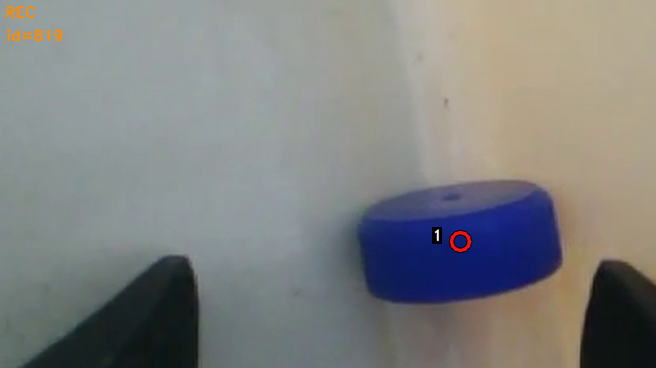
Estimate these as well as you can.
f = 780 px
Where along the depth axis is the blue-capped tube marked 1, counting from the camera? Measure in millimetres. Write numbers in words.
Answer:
One hundred fifteen millimetres
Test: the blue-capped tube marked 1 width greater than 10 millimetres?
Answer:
Yes
